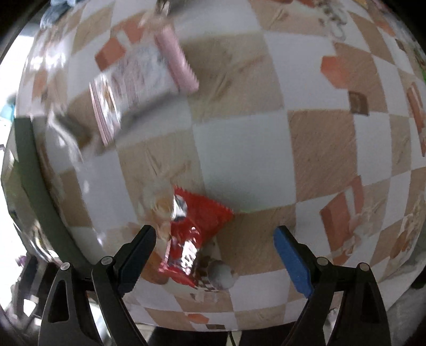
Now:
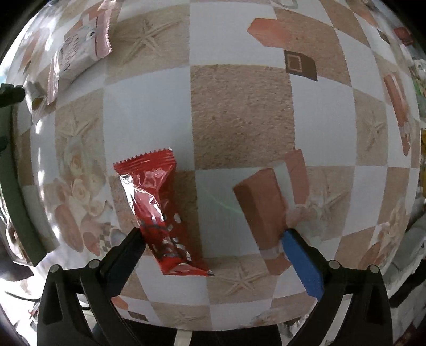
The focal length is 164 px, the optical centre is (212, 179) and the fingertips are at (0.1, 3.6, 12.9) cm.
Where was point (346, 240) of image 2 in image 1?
[383, 233]
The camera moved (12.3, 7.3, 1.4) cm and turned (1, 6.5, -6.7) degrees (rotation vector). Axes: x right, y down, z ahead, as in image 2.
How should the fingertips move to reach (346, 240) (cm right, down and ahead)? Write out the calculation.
Match in image 1: (383, 233)
Lens distortion: too large to triangulate
Estimated depth ≈ 13.5 cm
Right of the camera ≈ 15.9 cm
Down from the camera ≈ 7.3 cm
Offset = (right, down, depth) - fingertips = (15.9, 7.3, 13.5) - (0.1, 3.6, 12.9) = (15.8, 3.7, 0.6) cm
Between the fingers? no
